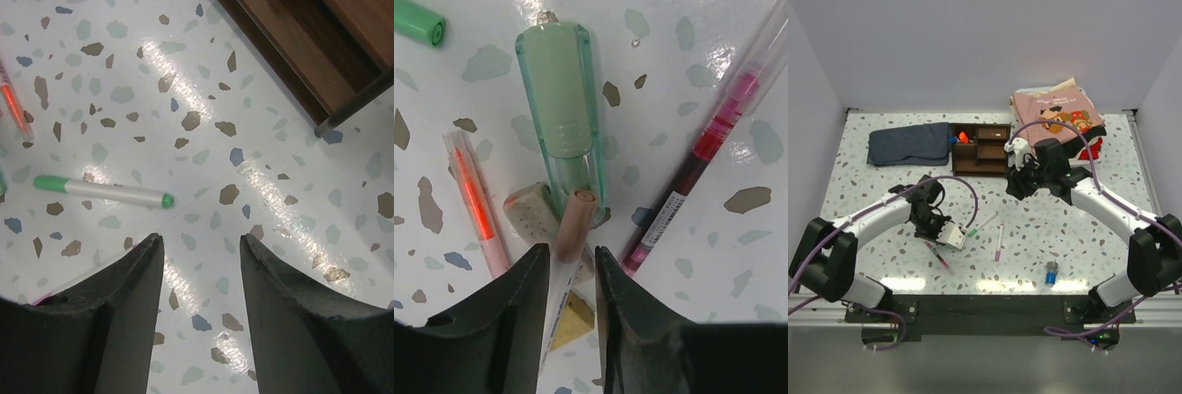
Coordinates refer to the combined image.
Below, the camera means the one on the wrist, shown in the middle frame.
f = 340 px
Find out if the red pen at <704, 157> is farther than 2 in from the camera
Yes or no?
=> yes
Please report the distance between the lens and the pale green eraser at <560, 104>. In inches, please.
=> 5.0
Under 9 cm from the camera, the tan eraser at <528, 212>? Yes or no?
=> no
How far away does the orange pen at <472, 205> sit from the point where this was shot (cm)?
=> 16.0
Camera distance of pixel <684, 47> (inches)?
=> 5.1
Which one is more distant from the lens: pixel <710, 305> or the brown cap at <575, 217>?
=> pixel <710, 305>
